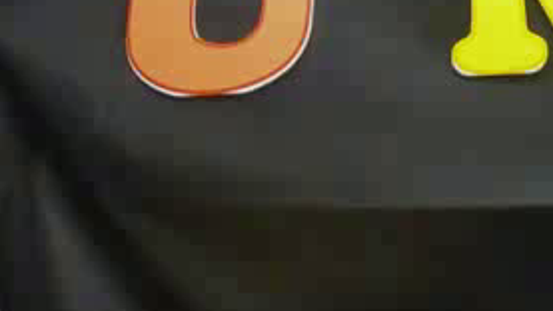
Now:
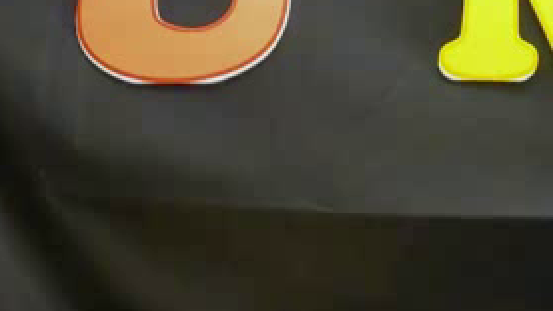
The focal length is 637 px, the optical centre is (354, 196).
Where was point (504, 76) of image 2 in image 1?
[516, 69]
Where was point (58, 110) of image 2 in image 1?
[114, 125]
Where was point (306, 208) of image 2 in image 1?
[335, 203]
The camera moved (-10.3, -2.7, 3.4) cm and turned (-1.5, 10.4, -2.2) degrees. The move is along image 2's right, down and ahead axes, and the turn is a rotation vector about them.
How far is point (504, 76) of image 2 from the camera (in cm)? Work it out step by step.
Same point in image 1: (516, 69)
Lens distortion: too large to triangulate
Estimated depth ≈ 67.0 cm
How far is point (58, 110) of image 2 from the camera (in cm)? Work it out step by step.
Same point in image 1: (114, 125)
Lens distortion: too large to triangulate
Estimated depth ≈ 68.7 cm
